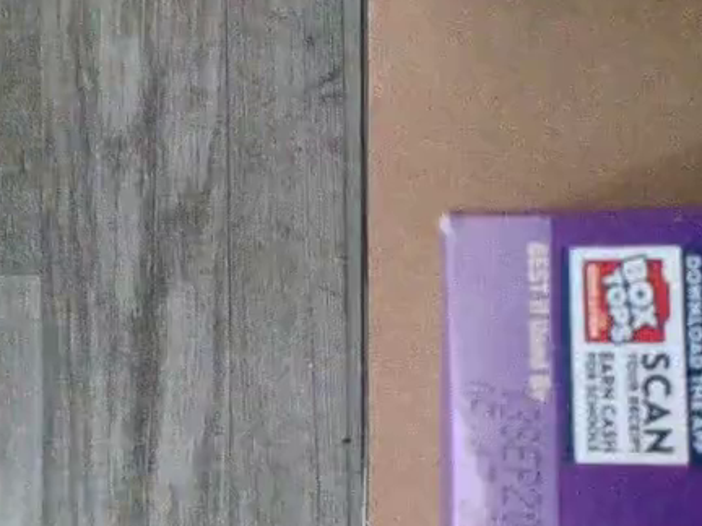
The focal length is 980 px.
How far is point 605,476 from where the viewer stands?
110mm

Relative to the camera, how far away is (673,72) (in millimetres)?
307

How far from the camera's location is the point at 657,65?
307 mm

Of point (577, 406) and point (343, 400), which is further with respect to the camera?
point (343, 400)

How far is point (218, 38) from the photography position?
393 millimetres

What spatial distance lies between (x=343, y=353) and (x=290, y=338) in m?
0.02

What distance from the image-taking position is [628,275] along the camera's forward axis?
0.11 metres

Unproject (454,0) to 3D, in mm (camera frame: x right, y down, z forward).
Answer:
(33, -84, 315)

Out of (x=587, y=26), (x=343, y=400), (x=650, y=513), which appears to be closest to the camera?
(x=650, y=513)

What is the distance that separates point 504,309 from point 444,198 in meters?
0.20

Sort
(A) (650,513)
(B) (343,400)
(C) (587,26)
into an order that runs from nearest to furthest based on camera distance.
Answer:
(A) (650,513) → (C) (587,26) → (B) (343,400)

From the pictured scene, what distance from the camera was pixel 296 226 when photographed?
391 millimetres

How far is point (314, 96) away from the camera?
1.279 feet

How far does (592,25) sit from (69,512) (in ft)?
0.90

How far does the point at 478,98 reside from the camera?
0.31 metres

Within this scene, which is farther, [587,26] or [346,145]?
[346,145]

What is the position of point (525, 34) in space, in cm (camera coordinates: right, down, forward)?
(5.6, -7.3, 31.2)

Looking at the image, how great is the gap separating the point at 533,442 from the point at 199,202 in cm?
29.7

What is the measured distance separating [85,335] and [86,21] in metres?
0.13

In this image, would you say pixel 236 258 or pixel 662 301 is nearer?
pixel 662 301

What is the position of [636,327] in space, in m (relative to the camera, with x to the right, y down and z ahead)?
(0.032, 0.007, 0.111)

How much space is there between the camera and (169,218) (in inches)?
15.56
